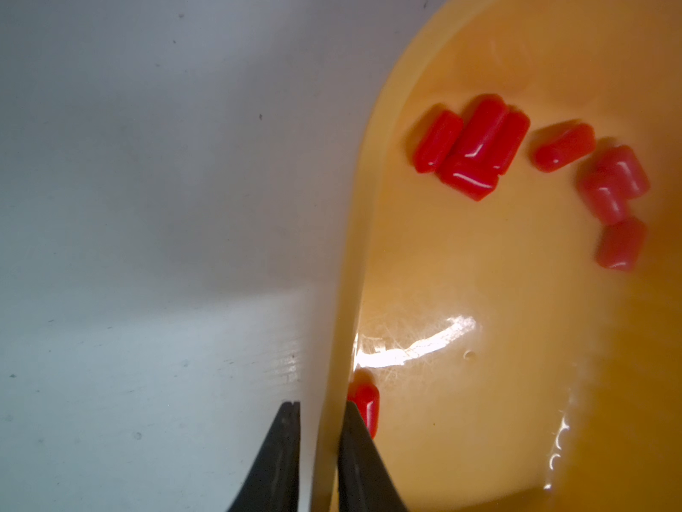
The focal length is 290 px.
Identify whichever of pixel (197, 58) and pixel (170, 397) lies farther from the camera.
pixel (170, 397)
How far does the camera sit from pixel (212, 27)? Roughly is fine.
0.11 metres
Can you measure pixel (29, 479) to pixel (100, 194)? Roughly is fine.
0.15 metres
